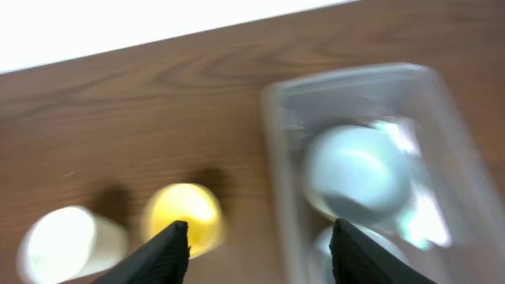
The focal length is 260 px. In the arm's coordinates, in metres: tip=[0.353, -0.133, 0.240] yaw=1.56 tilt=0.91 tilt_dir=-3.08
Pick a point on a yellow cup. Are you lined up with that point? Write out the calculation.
Yellow cup: at (185, 201)
Going straight down, the gripper lands at: (273, 257)
Offset right in the image ≈ -0.098 m
Offset up in the image ≈ 0.057 m
Image right, in the arm's axes = (cos(yaw), sin(yaw)) = (cos(1.56), sin(1.56)) = (0.011, 1.000)
Image up, in the arm's axes = (-sin(yaw), cos(yaw)) = (-1.000, 0.011)
Move = offset right * image right + offset up * image up = -0.098 * (0.011, 1.000) + 0.057 * (-1.000, 0.011) = (-0.058, -0.097) m
Target = tip + move = (0.353, -0.133) + (-0.058, -0.097) = (0.295, -0.230) m
Length of the move = sqrt((-0.058)^2 + (-0.097)^2) = 0.113 m
Lined up (within 0.02 m)? 0.113 >= 0.02, so no
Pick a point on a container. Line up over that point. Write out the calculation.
Container: at (390, 98)
Going straight down, the gripper lands at: (273, 257)
Offset right in the image ≈ 0.154 m
Offset up in the image ≈ 0.181 m
Image right, in the arm's axes = (cos(yaw), sin(yaw)) = (cos(1.56), sin(1.56)) = (0.011, 1.000)
Image up, in the arm's axes = (-sin(yaw), cos(yaw)) = (-1.000, 0.011)
Move = offset right * image right + offset up * image up = 0.154 * (0.011, 1.000) + 0.181 * (-1.000, 0.011) = (-0.179, 0.156) m
Target = tip + move = (0.353, -0.133) + (-0.179, 0.156) = (0.174, 0.023) m
Length of the move = sqrt((-0.179)^2 + 0.156^2) = 0.237 m
Lined up already (within 0.02 m)? 0.237 >= 0.02, so no
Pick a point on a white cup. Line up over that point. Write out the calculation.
White cup: at (74, 244)
Going straight down, the gripper lands at: (273, 257)
Offset right in the image ≈ -0.213 m
Offset up in the image ≈ 0.009 m
Image right, in the arm's axes = (cos(yaw), sin(yaw)) = (cos(1.56), sin(1.56)) = (0.011, 1.000)
Image up, in the arm's axes = (-sin(yaw), cos(yaw)) = (-1.000, 0.011)
Move = offset right * image right + offset up * image up = -0.213 * (0.011, 1.000) + 0.009 * (-1.000, 0.011) = (-0.011, -0.213) m
Target = tip + move = (0.353, -0.133) + (-0.011, -0.213) = (0.342, -0.346) m
Length of the move = sqrt((-0.011)^2 + (-0.213)^2) = 0.213 m
Lined up already (within 0.02 m)? 0.213 >= 0.02, so no
